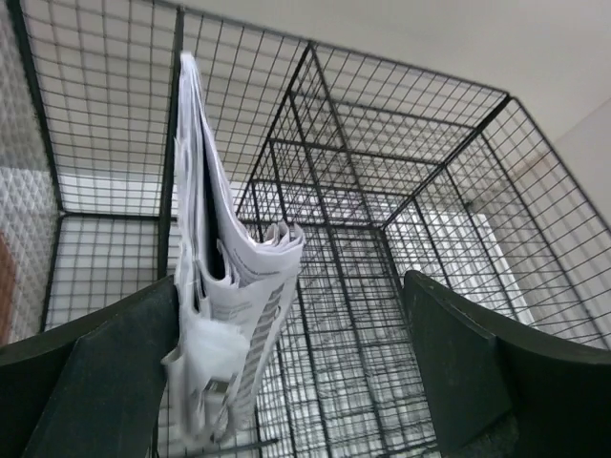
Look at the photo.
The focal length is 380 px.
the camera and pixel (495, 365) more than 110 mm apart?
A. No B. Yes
A.
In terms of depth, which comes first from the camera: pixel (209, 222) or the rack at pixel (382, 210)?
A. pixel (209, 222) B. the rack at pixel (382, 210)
A.
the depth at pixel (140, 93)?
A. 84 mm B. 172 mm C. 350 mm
C.
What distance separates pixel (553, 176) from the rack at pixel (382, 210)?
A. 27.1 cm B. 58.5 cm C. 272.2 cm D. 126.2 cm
A.
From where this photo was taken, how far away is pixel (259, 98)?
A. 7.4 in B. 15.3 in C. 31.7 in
B.
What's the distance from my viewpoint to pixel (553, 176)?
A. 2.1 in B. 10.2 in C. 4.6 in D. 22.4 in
D.
